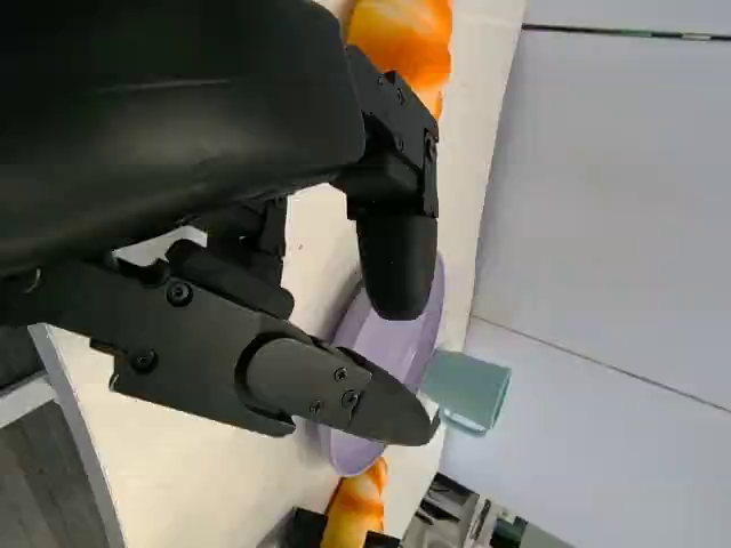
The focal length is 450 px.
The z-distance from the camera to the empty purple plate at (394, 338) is 16.9 in.
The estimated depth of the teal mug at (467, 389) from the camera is 21.8 in.
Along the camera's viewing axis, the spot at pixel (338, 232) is 12.0 in out.
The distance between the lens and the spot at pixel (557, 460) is 28.2 in.
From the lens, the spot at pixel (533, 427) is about 28.4 in away.
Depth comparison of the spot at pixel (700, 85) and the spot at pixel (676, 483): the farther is the spot at pixel (676, 483).
